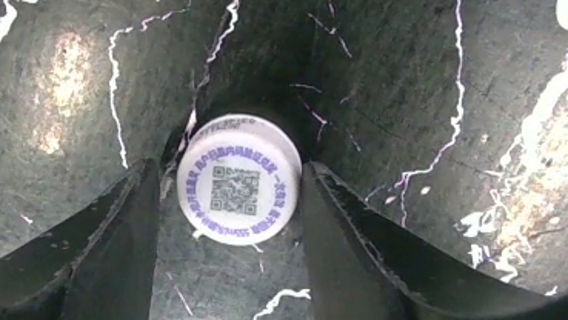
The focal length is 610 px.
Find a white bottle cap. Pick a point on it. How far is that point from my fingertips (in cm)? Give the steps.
Where the fingertips would meet: pixel (225, 177), depth ~ 14.9 cm
White bottle cap: pixel (242, 165), depth ~ 14.2 cm
Forward = object depth - fingertip depth = 14.2 - 14.9 = -0.7 cm
Right of the fingertips ~ 0.4 cm
Down from the fingertips ~ -0.4 cm
Straight-line distance = sqrt(forward**2 + right**2 + down**2) = sqrt((-0.7)**2 + 0.4**2 + (-0.4)**2) = 0.9 cm
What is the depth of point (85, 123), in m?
0.158
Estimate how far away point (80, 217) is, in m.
0.107
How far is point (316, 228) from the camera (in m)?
0.121
